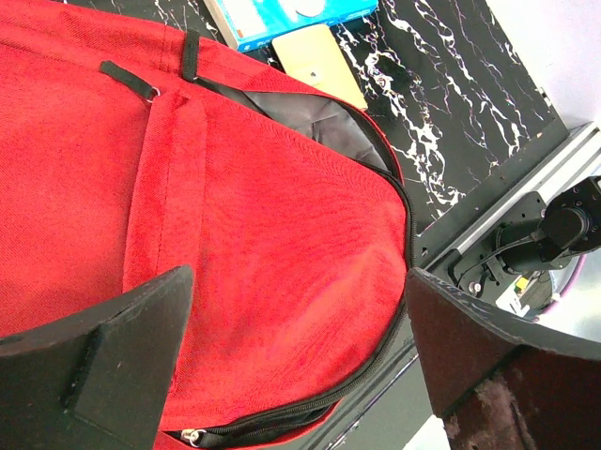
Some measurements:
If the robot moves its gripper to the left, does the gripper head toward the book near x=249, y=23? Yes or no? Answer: Yes.
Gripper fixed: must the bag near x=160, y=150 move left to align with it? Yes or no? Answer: No.
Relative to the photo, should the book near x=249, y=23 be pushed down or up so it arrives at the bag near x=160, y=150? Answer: down
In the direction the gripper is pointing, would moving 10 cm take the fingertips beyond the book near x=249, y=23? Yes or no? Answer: No.
